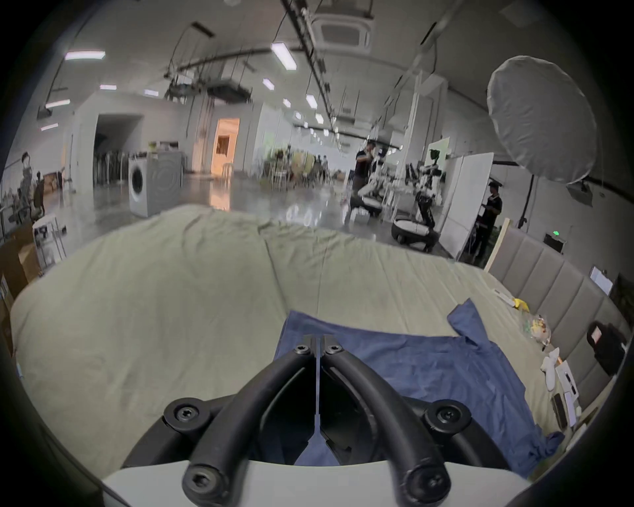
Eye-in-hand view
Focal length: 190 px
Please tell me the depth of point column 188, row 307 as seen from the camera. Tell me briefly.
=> Looks like 0.31 m.
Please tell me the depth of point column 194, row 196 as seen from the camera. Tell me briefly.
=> Looks like 3.28 m.
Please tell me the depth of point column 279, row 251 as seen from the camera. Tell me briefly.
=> Looks like 0.62 m.
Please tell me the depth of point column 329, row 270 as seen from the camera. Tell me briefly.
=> Looks like 0.57 m.
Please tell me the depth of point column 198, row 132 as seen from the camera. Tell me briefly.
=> Looks like 5.06 m.
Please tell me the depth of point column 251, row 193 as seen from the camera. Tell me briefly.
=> Looks like 4.17 m.
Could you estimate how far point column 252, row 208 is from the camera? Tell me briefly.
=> Around 3.11 m.
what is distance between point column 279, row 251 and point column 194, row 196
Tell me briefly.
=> 3.80 m
